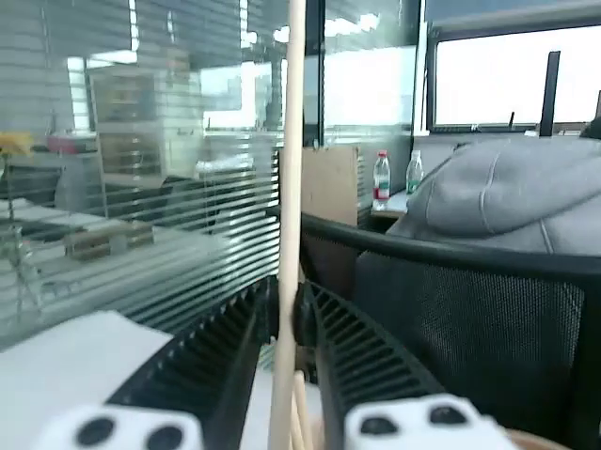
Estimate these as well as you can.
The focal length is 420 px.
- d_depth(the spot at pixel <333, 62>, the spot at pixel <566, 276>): 0.954 meters
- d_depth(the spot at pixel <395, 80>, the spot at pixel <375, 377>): 1.804 meters
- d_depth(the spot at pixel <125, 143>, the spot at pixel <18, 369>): 0.250 meters
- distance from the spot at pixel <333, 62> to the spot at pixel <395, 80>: 0.598 meters
